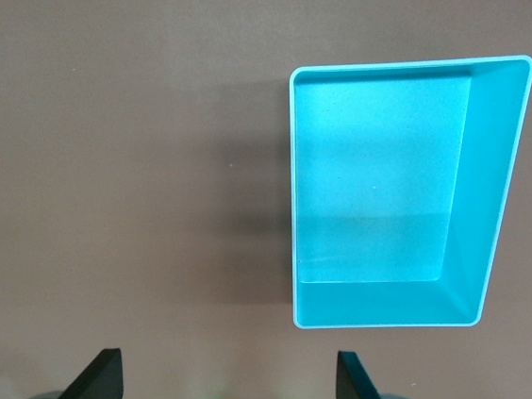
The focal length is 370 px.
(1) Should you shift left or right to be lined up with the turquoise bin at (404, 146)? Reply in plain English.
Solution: Aligning the TCP with the turquoise bin at (404, 146) requires a shift to the right.
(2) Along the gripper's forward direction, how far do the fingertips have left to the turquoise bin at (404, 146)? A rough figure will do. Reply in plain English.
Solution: The gripper's remaining advance to be level with the turquoise bin at (404, 146) is 34 cm.
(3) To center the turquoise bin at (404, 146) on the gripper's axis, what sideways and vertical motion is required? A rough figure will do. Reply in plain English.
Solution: To center the turquoise bin at (404, 146) on the tool axis, the gripper moves 21 cm right and 13 cm up.
